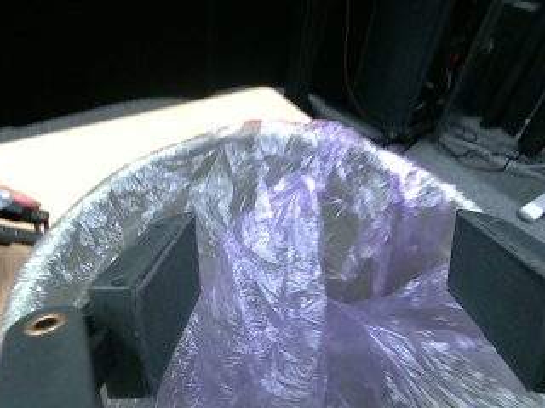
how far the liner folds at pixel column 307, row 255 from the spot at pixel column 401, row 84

151.5 cm.

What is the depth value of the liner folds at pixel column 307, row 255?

17.3 cm.

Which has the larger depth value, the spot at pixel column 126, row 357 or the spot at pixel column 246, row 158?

The spot at pixel column 246, row 158.

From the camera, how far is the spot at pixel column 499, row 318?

8.0 cm.

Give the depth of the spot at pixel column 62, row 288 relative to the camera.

14.7 cm.

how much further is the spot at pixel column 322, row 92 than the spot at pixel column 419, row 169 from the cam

149.9 cm.

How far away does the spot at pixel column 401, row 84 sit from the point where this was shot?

149.9 cm.

